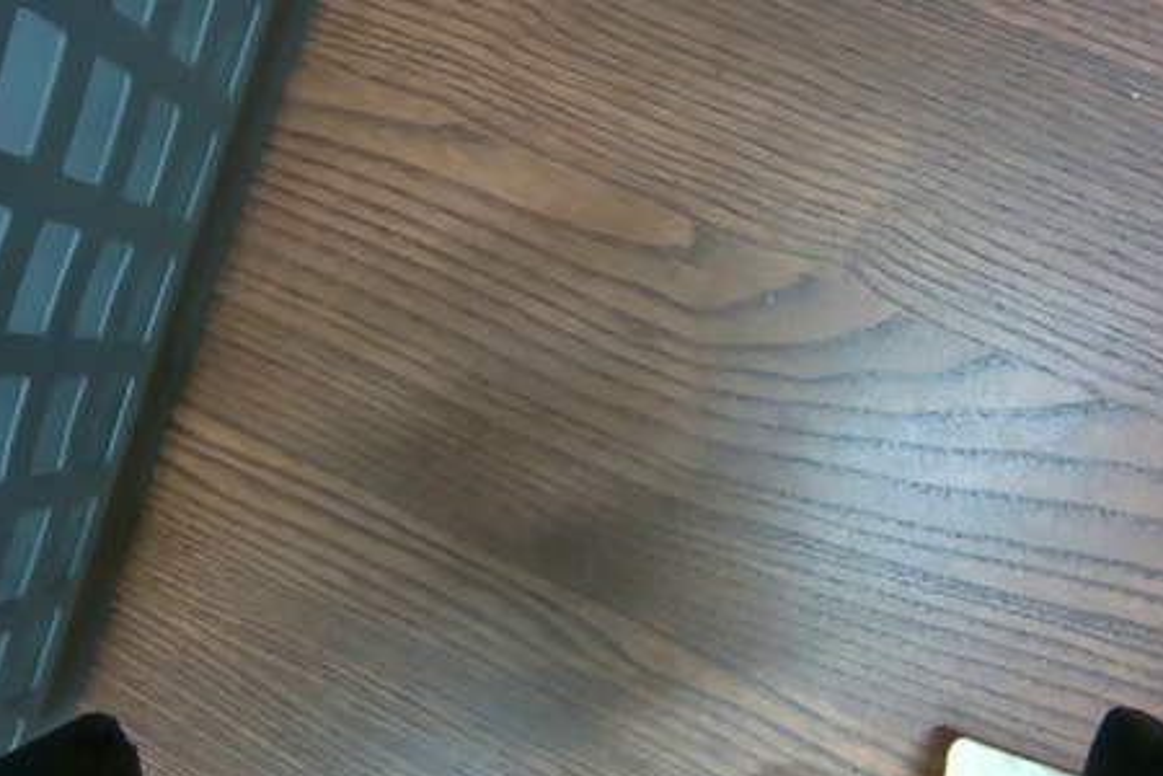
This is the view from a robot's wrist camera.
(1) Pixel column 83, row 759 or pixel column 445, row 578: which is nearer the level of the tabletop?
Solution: Pixel column 445, row 578.
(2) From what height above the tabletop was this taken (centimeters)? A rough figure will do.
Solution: 27 centimetres.
